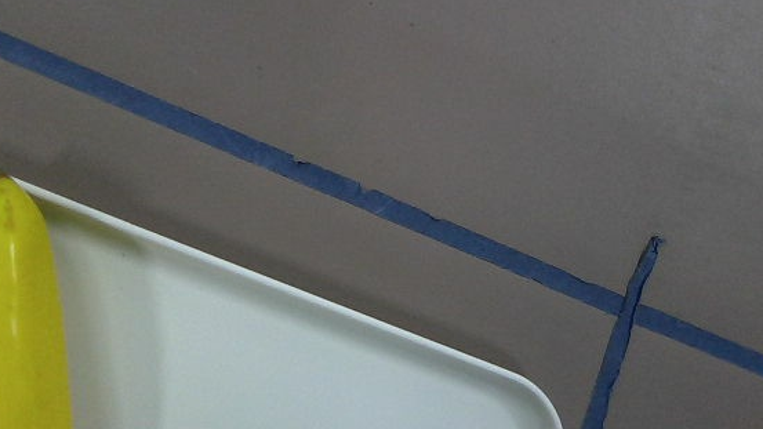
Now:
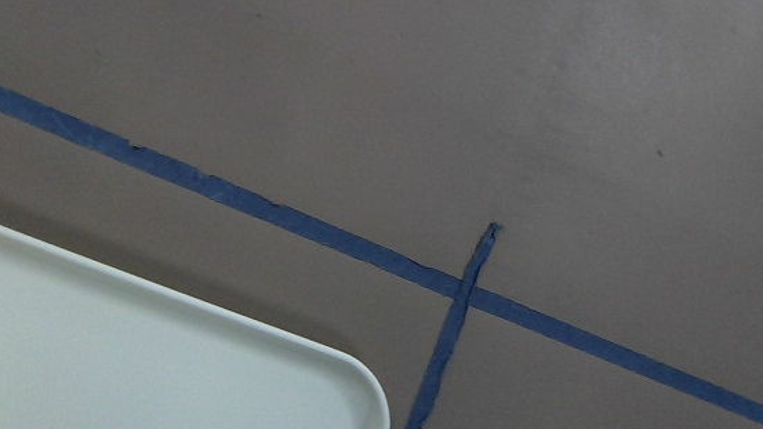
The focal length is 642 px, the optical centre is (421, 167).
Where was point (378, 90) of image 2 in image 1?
[534, 98]
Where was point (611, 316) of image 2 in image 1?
out of view
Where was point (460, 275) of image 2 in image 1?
[623, 291]
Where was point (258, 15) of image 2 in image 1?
[413, 25]
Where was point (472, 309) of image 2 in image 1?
[637, 327]
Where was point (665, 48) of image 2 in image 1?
out of view
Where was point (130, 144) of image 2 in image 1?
[294, 159]
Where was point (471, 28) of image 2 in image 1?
[624, 31]
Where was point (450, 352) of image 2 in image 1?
[616, 372]
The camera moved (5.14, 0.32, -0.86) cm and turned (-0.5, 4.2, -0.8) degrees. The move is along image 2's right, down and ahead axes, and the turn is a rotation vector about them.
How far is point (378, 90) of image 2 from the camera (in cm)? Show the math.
In image 1: (534, 98)
Lens distortion: small
Corrected for the turn = (534, 98) rotated by (0.5, -4.2, 0.8) degrees = (487, 94)
Parallax in x = 487 - 378 = 109 px
Pixels from centre = 487 - 421 = 66 px
Depth = (focal length * move right - pixels from centre * move ahead) / parallax = (642 * 5.14 - 66 * (-0.86)) / 109 = (3299.88 - (-56.76)) / 109 = 3356.64 / 109 = 30.8 cm
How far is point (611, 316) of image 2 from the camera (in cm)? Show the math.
In image 1: out of view, so can't triangulate
Depth: about 33.0 cm
